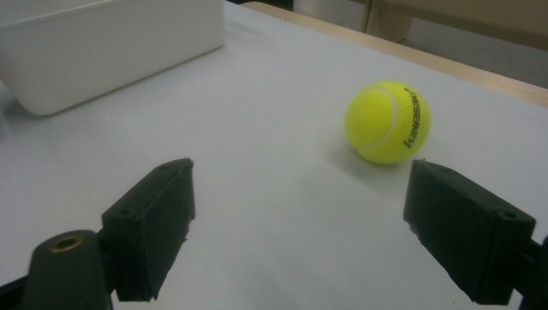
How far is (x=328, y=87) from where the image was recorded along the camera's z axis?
1.121ft

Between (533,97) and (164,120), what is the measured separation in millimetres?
453

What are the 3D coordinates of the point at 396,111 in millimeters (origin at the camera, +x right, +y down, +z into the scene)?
(90, -32, 206)

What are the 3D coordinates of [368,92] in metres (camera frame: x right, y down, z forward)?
(0.075, -0.049, 0.219)

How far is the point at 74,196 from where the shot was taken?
228 mm

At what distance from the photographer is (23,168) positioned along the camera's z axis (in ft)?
0.822

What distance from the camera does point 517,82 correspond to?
0.385 meters

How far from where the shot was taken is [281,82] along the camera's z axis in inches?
13.83

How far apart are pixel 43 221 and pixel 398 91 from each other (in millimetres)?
287

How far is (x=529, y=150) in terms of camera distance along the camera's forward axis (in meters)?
0.260

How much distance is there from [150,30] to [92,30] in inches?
2.48

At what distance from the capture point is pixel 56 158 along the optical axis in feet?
0.853

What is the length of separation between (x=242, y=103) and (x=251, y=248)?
0.176m

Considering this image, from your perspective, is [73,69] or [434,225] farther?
[73,69]

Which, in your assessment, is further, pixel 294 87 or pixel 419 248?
pixel 294 87

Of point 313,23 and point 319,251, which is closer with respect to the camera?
point 319,251

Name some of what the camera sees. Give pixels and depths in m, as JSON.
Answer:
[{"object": "ball", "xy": [388, 122], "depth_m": 0.207}]

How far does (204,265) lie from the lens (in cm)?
18.6
